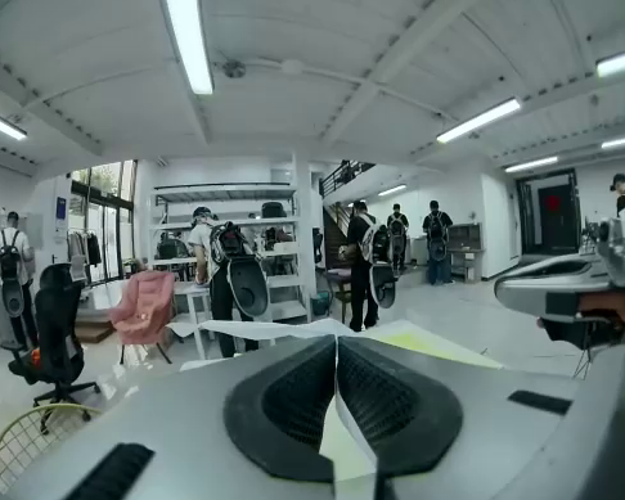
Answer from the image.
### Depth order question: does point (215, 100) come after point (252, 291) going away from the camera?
Yep.

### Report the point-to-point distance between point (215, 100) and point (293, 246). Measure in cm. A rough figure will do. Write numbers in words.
Two hundred nine centimetres.

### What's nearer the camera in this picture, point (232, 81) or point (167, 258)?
Point (232, 81).

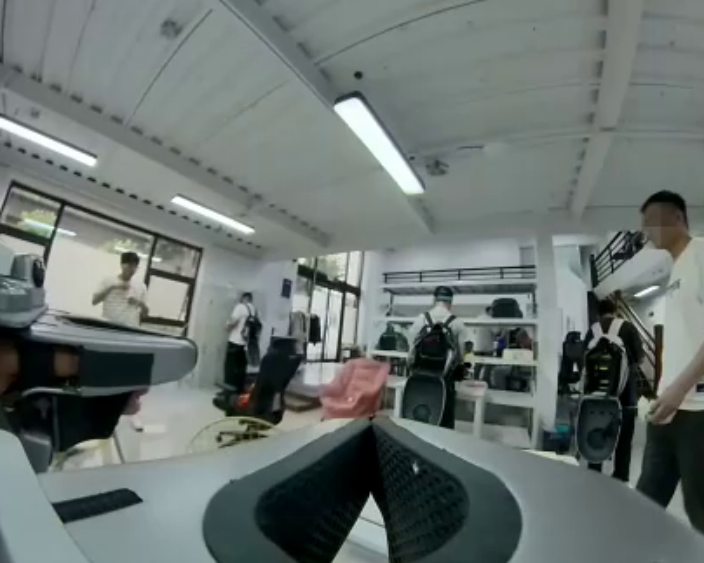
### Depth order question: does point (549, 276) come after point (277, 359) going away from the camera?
Yep.

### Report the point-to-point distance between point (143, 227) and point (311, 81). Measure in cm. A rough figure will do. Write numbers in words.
Four hundred twenty centimetres.

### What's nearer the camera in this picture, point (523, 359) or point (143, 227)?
Point (523, 359).

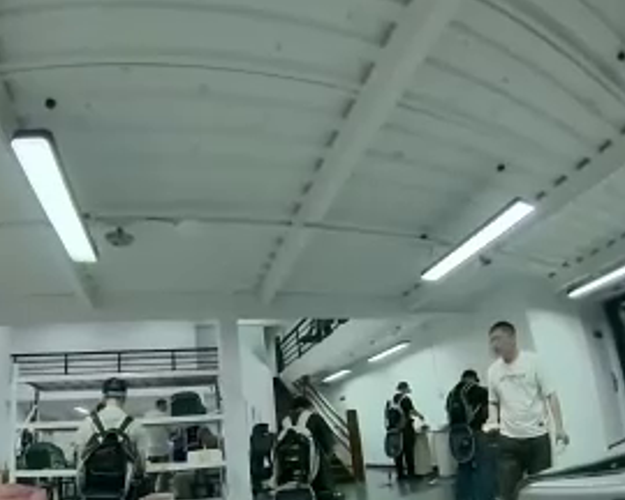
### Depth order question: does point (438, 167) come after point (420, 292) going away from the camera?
Nope.

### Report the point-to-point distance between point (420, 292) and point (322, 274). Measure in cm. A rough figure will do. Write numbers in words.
One hundred forty-eight centimetres.

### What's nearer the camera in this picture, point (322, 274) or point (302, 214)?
Point (302, 214).

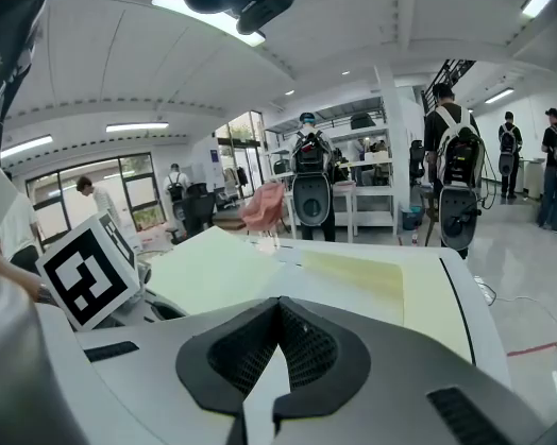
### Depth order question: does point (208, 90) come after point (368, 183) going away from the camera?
Nope.

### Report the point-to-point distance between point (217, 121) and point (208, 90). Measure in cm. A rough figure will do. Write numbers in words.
One hundred twenty-five centimetres.

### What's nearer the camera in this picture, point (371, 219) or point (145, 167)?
Point (371, 219).

